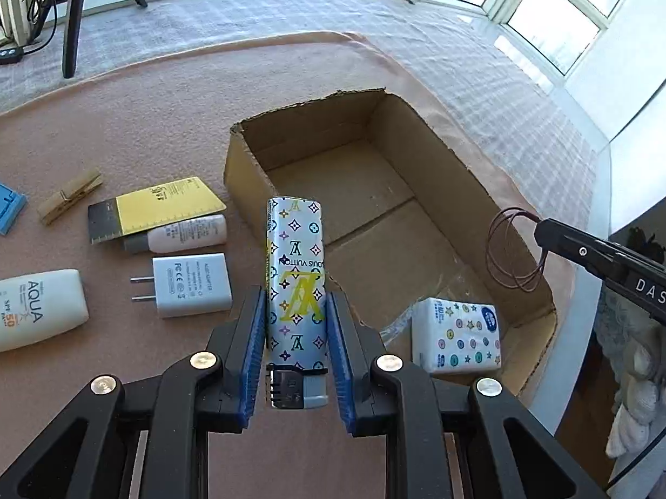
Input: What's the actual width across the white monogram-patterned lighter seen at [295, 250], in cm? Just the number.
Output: 2
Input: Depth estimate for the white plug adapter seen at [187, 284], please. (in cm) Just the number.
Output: 19
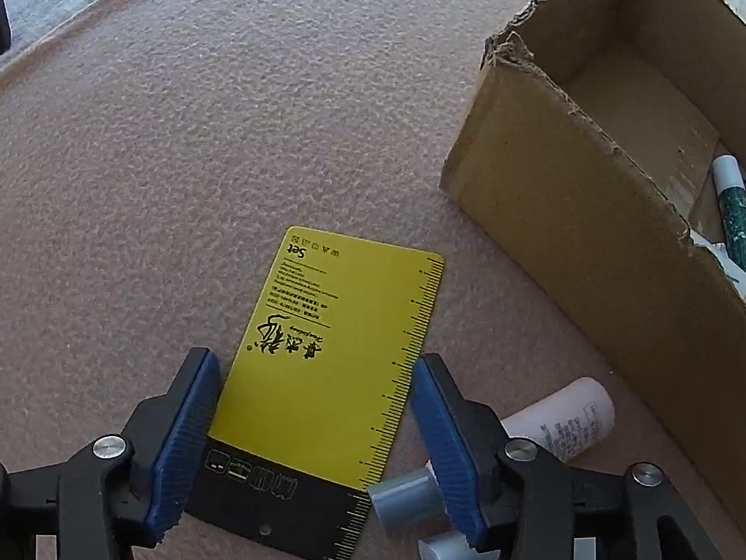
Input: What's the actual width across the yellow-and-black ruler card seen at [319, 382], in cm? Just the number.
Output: 5
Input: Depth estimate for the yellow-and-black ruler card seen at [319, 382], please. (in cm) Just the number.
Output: 12
